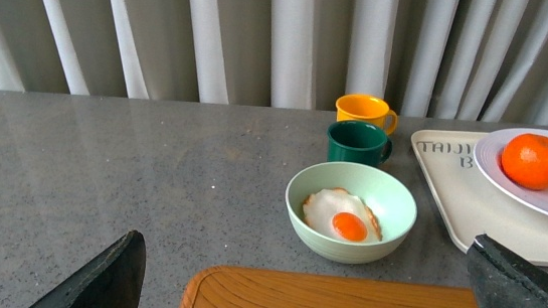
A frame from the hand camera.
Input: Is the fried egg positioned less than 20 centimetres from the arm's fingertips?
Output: No.
